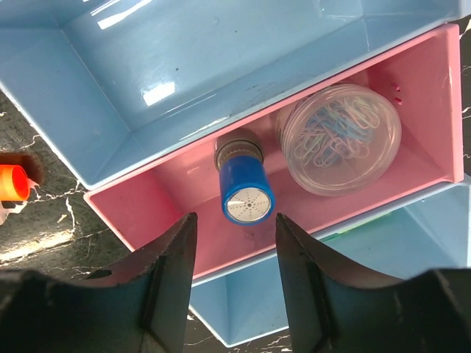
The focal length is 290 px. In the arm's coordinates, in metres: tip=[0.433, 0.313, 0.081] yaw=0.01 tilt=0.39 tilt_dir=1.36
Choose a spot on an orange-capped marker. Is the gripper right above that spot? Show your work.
Orange-capped marker: pixel (13, 178)
Spot straight below the gripper: (234, 217)
Error right in the image ≈ -0.142 m
Error up in the image ≈ -0.001 m
Image right, in the arm's axes = (cos(yaw), sin(yaw)) = (cos(0.01), sin(0.01)) = (1.000, 0.010)
Image up, in the arm's axes = (-sin(yaw), cos(yaw)) = (-0.010, 1.000)
Move = error right × image right + error up × image up = -0.142 × (1.000, 0.010) + (-0.001) × (-0.010, 1.000) = (-0.142, -0.002) m
Goal = tip + move = (0.433, 0.313) + (-0.142, -0.002) = (0.291, 0.311) m
Distance to move = √((-0.142)² + (-0.002)²) = 0.142 m
Lined up (within 0.02 m)? 0.142 ≥ 0.02, so no
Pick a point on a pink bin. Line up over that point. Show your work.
Pink bin: pixel (416, 75)
Spot straight below the gripper: (234, 217)
Error right in the image ≈ 0.085 m
Error up in the image ≈ 0.067 m
Image right, in the arm's axes = (cos(yaw), sin(yaw)) = (cos(0.01), sin(0.01)) = (1.000, 0.010)
Image up, in the arm's axes = (-sin(yaw), cos(yaw)) = (-0.010, 1.000)
Move = error right × image right + error up × image up = 0.085 × (1.000, 0.010) + 0.067 × (-0.010, 1.000) = (0.084, 0.068) m
Goal = tip + move = (0.433, 0.313) + (0.084, 0.068) = (0.517, 0.381) m
Distance to move = √(0.084² + 0.068²) = 0.108 m
Lined up to begin with (within 0.02 m)? 0.108 ≥ 0.02, so no
